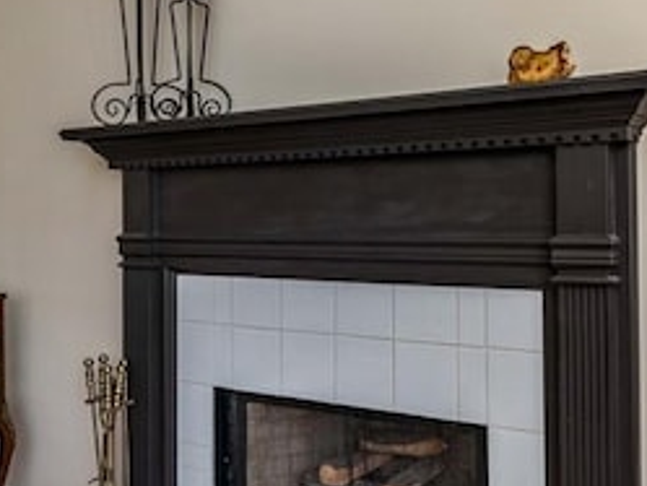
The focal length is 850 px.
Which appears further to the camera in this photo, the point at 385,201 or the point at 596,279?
the point at 385,201

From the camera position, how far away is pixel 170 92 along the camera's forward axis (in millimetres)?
2936

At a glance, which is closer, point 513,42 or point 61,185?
point 513,42

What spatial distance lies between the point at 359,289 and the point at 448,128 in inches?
21.7

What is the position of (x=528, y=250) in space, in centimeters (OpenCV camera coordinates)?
(50, 2, 204)

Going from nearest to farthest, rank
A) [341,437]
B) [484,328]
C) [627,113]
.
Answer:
[627,113] → [484,328] → [341,437]

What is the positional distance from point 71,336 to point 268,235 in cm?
115

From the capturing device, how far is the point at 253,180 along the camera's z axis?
253 cm

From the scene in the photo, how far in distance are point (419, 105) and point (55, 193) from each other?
1.75m

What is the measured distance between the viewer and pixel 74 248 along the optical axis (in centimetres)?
322

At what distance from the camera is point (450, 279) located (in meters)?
2.17

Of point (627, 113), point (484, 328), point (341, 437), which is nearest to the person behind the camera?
point (627, 113)

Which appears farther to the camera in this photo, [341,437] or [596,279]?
[341,437]

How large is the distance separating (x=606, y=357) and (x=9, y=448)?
7.40ft

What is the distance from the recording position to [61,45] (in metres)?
3.27

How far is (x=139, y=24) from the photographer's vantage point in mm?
2910

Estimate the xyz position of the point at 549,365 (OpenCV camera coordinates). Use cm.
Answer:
(54, 29, 202)

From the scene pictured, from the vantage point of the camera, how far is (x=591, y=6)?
206 cm

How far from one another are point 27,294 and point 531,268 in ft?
7.04

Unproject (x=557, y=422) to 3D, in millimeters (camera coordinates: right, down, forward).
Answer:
(554, 423, 2011)

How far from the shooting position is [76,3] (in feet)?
10.5

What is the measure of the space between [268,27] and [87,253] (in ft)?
3.71

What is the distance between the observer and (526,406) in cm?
210
